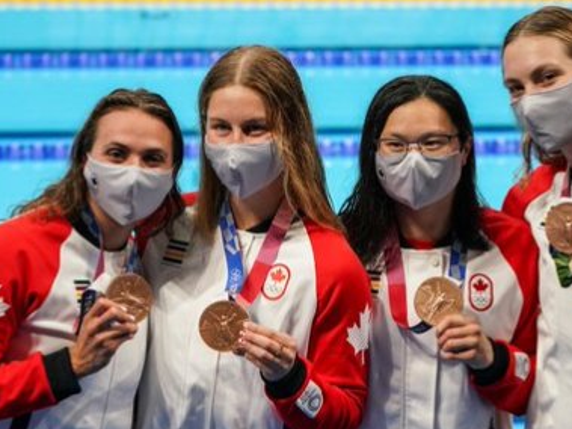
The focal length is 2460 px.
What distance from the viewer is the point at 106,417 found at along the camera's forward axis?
482 cm

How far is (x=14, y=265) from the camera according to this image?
15.3 ft

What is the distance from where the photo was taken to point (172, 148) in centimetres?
505

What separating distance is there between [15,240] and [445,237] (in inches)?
38.5

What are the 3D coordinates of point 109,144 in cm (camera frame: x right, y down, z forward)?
(-35, -14, 493)

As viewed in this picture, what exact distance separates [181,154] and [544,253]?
79 centimetres

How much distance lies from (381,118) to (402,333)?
0.46m

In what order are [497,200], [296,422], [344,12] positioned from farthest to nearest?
1. [344,12]
2. [497,200]
3. [296,422]

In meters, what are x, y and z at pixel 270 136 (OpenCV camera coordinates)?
(-0.03, -0.16, 4.97)

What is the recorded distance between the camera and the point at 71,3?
52.8 feet

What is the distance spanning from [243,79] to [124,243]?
42cm

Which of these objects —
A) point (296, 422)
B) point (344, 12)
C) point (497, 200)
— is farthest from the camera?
point (344, 12)

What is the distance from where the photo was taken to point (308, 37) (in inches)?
608

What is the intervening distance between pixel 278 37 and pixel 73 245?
10607 millimetres

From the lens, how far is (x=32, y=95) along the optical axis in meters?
14.2

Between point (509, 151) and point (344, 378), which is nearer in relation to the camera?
point (344, 378)

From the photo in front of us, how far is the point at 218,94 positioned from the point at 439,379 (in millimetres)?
734

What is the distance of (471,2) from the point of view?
16379 millimetres

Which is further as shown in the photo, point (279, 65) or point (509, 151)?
point (509, 151)

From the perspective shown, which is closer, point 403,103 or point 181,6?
point 403,103

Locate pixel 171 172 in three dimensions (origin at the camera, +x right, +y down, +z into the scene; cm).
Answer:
(-23, -8, 499)

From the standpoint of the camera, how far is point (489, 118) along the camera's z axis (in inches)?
551

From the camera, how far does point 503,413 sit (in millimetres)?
5231
